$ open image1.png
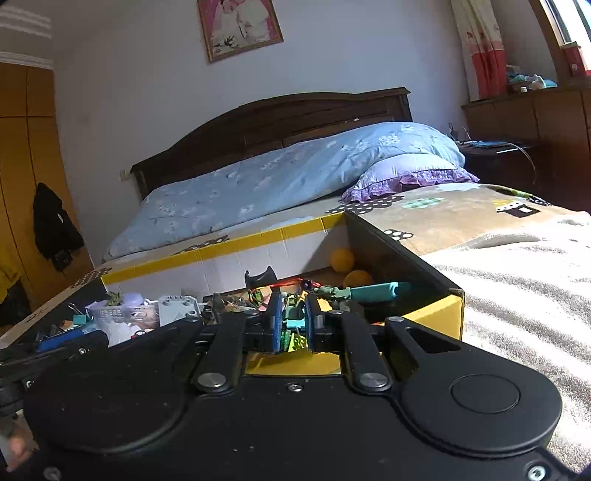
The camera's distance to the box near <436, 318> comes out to 132 millimeters.
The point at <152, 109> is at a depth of 1819 millimeters.
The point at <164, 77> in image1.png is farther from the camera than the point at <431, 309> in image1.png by 1614 millimeters.
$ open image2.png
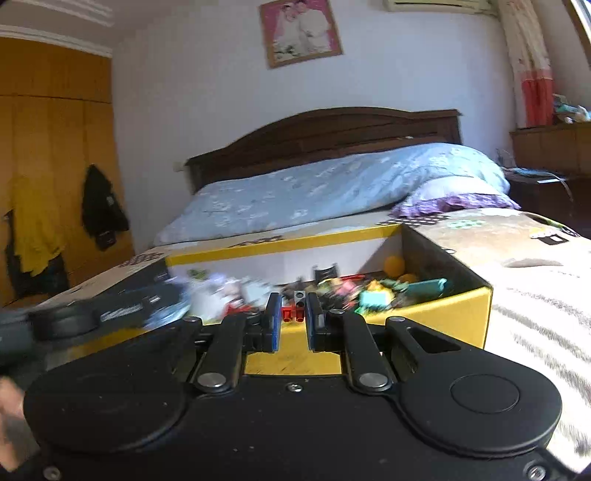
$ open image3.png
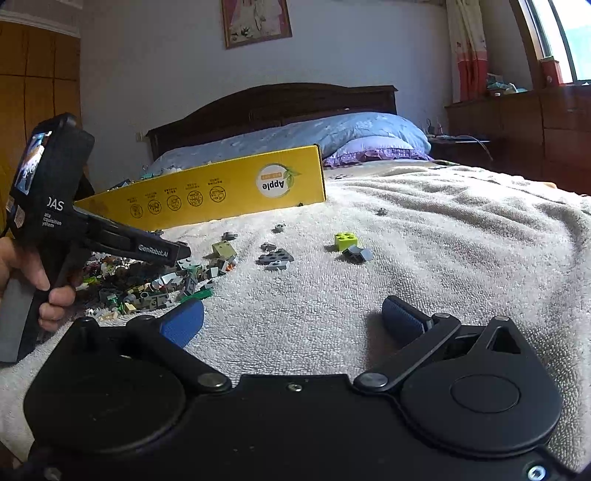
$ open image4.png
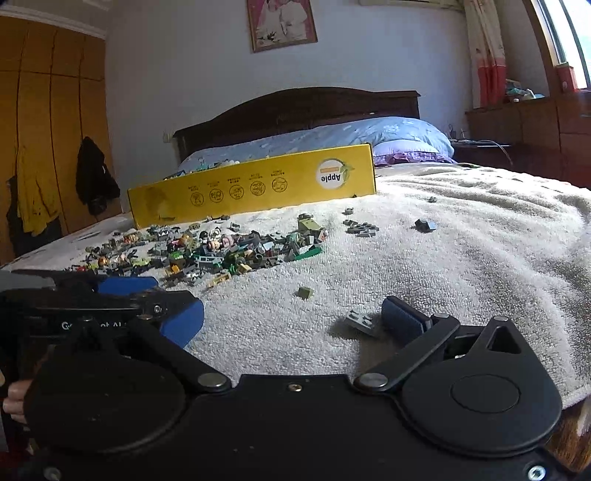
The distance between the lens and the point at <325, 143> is 1556 millimeters.
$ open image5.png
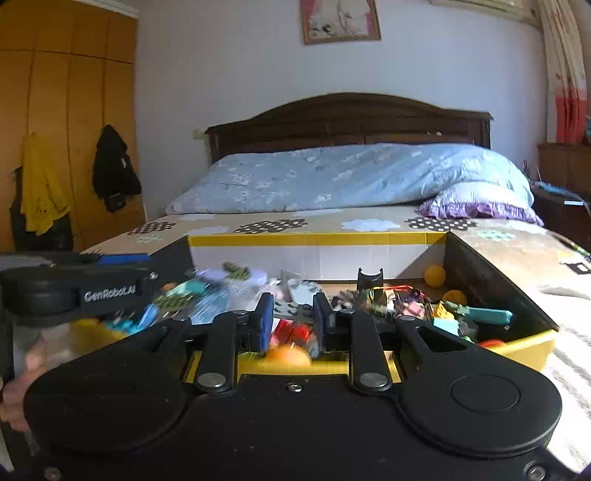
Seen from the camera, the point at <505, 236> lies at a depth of 649 millimeters.
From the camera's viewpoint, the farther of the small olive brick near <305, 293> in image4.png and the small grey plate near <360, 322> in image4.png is the small olive brick.
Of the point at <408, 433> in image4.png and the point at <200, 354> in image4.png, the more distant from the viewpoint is the point at <200, 354> in image4.png.
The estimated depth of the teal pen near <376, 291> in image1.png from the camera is 202 millimeters.
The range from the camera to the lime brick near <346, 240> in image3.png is 225 millimeters.
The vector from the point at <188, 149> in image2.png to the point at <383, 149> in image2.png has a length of 1568 millimeters.
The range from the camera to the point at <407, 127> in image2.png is 1705 millimeters.
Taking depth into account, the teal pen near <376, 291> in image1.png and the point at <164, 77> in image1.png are 2279 millimeters apart.
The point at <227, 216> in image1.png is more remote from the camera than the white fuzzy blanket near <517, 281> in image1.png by 966 millimeters.
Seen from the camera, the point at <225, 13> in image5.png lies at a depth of 1760 millimeters.
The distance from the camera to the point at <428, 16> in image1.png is 1480 millimeters.
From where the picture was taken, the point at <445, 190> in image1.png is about 788 millimeters away.
